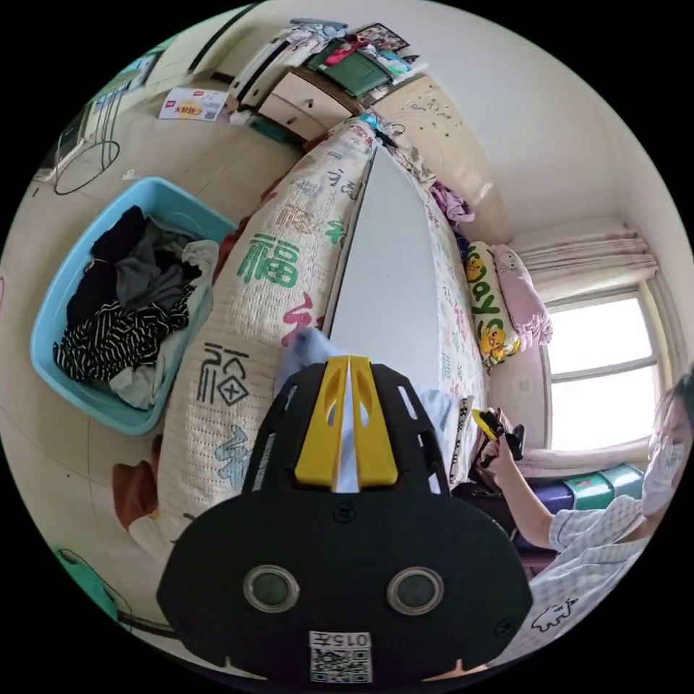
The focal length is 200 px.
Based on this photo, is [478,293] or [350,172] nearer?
[350,172]

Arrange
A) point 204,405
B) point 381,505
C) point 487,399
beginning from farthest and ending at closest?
1. point 487,399
2. point 204,405
3. point 381,505

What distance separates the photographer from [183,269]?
440 millimetres

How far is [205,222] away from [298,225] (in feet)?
1.090

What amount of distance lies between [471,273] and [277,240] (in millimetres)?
1719

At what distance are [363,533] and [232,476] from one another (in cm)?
24.1

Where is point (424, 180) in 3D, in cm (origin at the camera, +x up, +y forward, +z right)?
(129.0, 112.7, 56.5)

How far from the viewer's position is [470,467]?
2.897 feet

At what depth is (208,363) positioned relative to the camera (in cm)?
22.2

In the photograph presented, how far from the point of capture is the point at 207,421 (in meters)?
0.203

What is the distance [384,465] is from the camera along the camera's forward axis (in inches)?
2.52

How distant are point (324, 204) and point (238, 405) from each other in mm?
478

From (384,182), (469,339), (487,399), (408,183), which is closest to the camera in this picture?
(384,182)

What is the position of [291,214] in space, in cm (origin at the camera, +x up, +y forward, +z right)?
(28.4, 35.0, -11.8)

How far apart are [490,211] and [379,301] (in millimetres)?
2319

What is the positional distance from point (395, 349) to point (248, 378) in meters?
0.334

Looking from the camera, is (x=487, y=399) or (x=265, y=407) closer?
(x=265, y=407)

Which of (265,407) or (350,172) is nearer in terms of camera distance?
(265,407)

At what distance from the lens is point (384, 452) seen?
6.8 cm

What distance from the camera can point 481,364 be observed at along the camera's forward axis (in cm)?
152.3

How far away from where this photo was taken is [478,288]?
139.7 centimetres

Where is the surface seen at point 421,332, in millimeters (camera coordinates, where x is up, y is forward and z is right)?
(63, 600, 221)

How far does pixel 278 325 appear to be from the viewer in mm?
287
